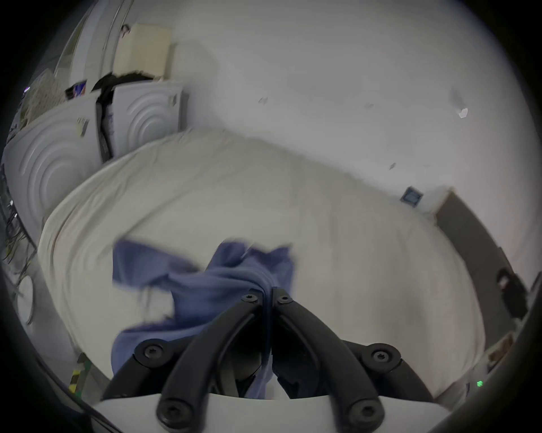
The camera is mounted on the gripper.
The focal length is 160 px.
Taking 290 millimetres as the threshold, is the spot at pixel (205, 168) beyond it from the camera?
Yep.

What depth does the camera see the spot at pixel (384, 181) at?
It's 905 millimetres away.

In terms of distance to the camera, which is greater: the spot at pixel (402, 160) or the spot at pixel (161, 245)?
Looks like the spot at pixel (402, 160).

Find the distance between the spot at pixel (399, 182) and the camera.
871 millimetres, roughly.

